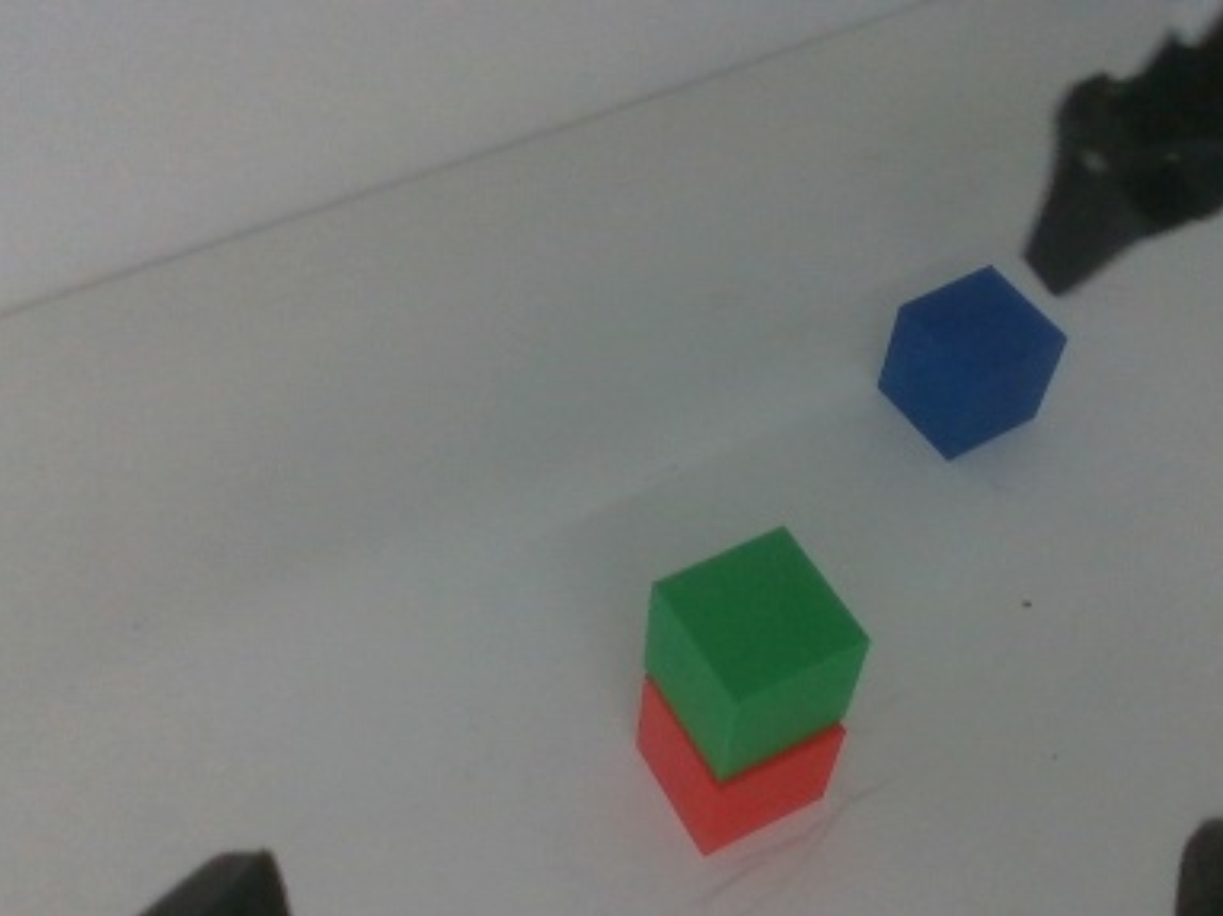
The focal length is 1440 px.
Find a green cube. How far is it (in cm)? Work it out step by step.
Pixel: (758, 643)
Edges: (667, 704), (836, 593)
Span in the image = sqrt((836 - 667)^2 + (704 - 593)^2) = 202 px
Real span: about 6.6 cm
Depth = focal length * real span / span in the image = 1440 * 6.6 / 202 = 47.0 cm
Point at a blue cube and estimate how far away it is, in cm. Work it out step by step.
Pixel: (972, 355)
Edges: (911, 303), (1028, 420)
Span in the image = sqrt((1028 - 911)^2 + (420 - 303)^2) = 165 px
Real span: about 7.3 cm
Depth = focal length * real span / span in the image = 1440 * 7.3 / 165 = 63.7 cm
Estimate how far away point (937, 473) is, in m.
0.632
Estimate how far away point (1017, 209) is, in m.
0.747
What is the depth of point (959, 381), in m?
0.596
